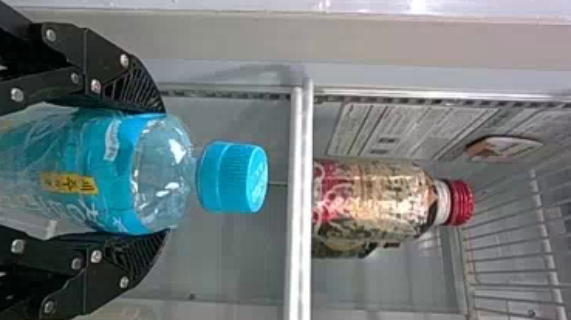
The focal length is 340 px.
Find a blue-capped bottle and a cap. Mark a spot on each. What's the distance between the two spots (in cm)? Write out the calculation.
Blue-capped bottle: pixel (102, 169), depth ~ 14.1 cm
Cap: pixel (232, 170), depth ~ 15.0 cm
Difference in the image plane ~ 5.4 cm
Depth difference = 15.0 - 14.1 = 0.9 cm
Total distance = sqrt(difference in the image plane**2 + depth difference**2) = sqrt(5.4**2 + 0.9**2) = 5.5 cm
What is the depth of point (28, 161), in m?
0.15
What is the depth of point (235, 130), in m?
0.37
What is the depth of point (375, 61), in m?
0.25
